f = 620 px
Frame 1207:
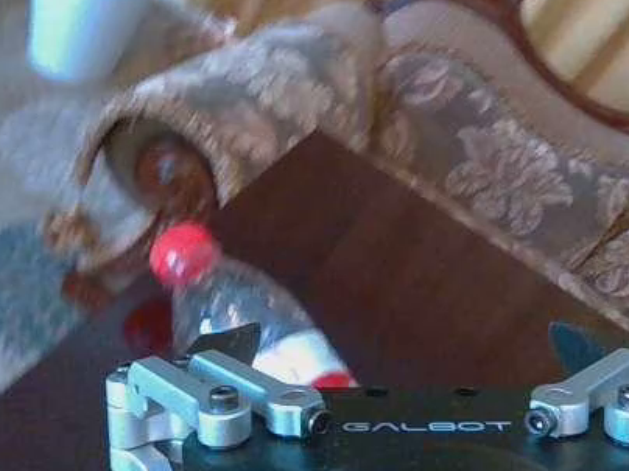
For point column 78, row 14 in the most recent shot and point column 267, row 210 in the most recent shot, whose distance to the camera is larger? point column 78, row 14 in the most recent shot
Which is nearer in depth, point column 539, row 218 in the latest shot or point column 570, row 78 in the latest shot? point column 539, row 218 in the latest shot
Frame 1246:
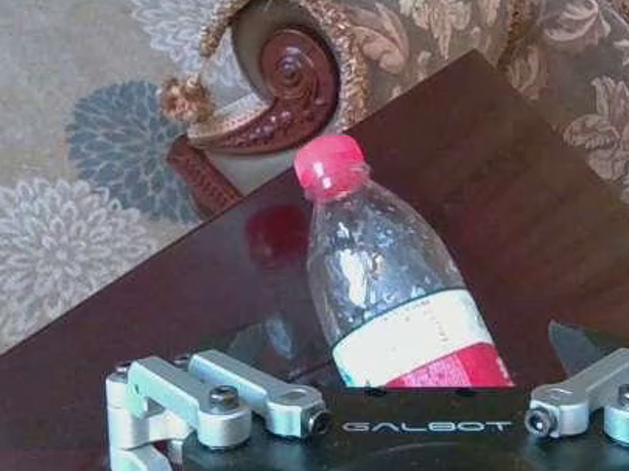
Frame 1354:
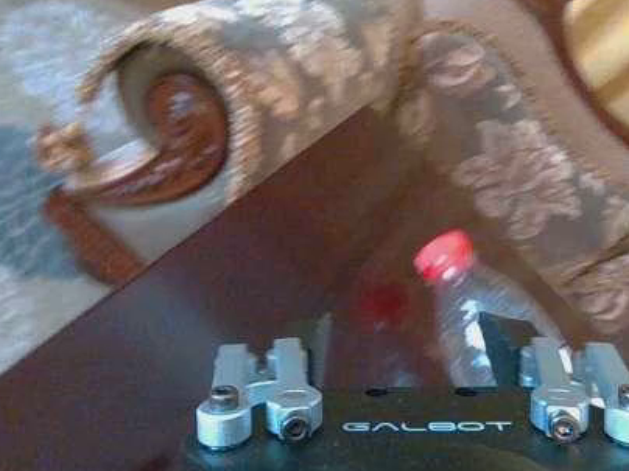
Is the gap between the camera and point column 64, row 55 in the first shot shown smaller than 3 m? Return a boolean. true
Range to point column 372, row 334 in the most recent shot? about 0.35 m
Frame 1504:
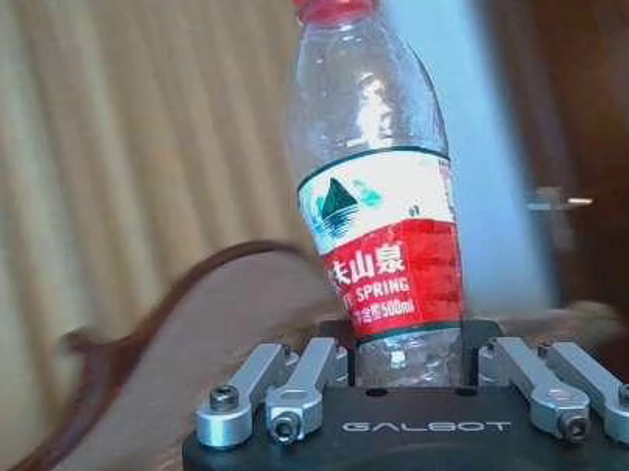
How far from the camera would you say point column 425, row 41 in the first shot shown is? about 1.48 m
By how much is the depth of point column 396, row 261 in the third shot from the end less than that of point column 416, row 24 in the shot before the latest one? 1.12 m
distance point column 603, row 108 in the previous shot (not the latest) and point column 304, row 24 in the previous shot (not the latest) about 0.91 m
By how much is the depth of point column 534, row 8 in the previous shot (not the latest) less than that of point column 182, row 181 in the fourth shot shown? 0.97 m
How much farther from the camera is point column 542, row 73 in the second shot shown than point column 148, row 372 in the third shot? 1.01 m
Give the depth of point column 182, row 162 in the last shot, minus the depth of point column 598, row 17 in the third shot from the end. 1.21 m
